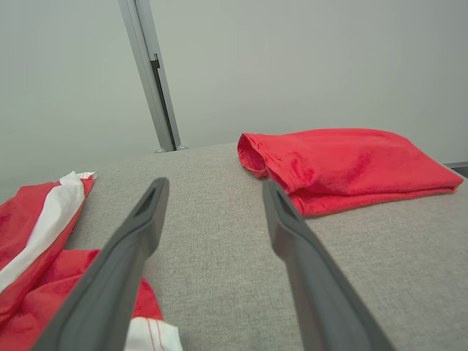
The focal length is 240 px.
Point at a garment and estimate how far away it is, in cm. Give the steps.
Location: (342, 169)
Edges: (256, 175), (441, 165)
Size in pixels = sqrt((441 - 256)^2 + (175 - 165)^2) = 185 px
Actual size: about 21.0 cm
Depth = focal length * actual size / size in pixels = 240 * 21.0 / 185 = 27.2 cm
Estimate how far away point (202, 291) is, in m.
0.185
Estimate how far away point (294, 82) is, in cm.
65.1
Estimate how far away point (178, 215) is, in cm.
26.2
